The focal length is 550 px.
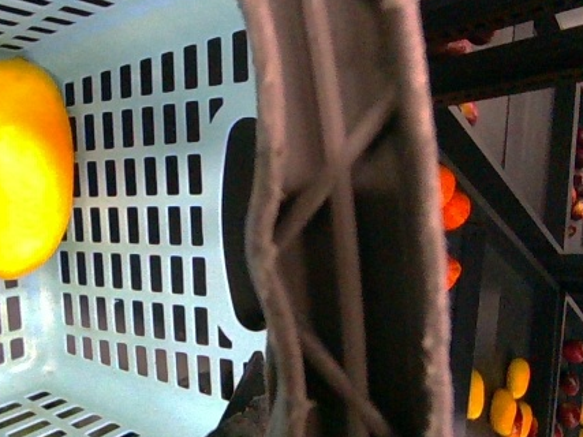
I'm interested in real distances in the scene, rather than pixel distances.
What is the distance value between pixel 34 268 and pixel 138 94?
113 millimetres

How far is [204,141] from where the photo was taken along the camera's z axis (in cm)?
26.2

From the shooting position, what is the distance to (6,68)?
27.8cm

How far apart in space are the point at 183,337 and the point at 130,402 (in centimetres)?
5.7

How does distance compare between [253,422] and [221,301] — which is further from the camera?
[221,301]

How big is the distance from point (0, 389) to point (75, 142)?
15.4cm

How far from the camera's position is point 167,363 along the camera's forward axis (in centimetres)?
29.2

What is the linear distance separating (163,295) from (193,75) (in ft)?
0.376

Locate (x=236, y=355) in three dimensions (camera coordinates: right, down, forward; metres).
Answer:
(-0.027, 0.068, 0.266)

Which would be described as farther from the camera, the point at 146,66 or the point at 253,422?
the point at 146,66

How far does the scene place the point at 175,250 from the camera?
28.0 centimetres

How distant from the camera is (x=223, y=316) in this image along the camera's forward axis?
26.9 cm

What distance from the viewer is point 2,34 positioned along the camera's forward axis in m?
0.275

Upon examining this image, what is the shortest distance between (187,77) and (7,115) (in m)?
0.094

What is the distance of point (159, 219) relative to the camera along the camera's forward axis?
0.283 metres

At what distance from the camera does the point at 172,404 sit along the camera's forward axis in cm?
28.8

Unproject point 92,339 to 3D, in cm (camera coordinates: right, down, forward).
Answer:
(-12.2, 7.4, 32.0)

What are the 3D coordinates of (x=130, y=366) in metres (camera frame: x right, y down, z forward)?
(-0.094, 0.086, 0.306)

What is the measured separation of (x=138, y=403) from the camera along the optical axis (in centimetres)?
29.8

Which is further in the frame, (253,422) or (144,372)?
(144,372)

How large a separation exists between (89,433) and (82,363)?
2.24 inches
